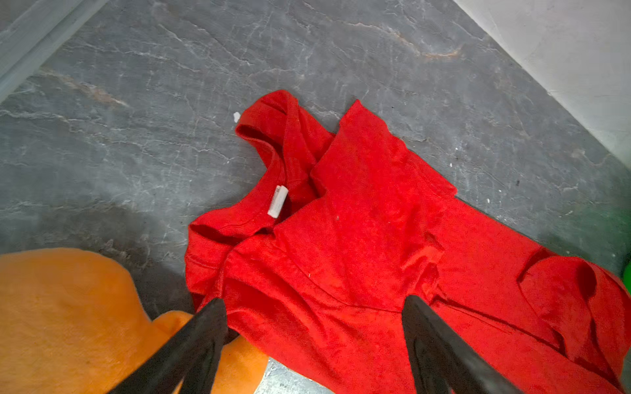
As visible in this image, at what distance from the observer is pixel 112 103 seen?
0.20 meters

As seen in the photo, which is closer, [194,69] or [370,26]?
[194,69]

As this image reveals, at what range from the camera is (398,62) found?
11.24 inches

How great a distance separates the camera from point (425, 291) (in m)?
0.25

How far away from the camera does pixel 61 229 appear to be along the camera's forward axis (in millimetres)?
176

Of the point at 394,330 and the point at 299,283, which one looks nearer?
the point at 299,283

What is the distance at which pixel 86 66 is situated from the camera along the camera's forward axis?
0.19m

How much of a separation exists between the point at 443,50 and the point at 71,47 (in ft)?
1.37

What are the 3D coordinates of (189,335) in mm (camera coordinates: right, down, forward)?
(-40, 43, 69)

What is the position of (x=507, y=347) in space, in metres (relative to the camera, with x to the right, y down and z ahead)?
(0.237, 0.185, 0.272)

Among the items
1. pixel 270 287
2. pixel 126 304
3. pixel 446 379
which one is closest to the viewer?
pixel 446 379

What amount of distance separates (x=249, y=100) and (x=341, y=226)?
0.15m

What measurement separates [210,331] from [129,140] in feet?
0.64

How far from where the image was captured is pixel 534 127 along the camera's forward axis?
341mm

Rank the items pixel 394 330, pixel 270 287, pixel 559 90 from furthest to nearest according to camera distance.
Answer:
pixel 559 90 > pixel 394 330 > pixel 270 287

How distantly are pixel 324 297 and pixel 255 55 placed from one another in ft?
0.80

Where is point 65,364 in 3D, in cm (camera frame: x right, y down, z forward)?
(-12.5, 8.3, 11.0)

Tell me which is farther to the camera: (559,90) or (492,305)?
(559,90)

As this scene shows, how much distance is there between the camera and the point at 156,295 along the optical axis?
0.611 ft

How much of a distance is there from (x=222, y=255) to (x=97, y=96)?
17.1cm

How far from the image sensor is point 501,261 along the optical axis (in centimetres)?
28.7

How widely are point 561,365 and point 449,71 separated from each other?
1.300 ft

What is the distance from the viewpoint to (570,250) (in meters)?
0.33
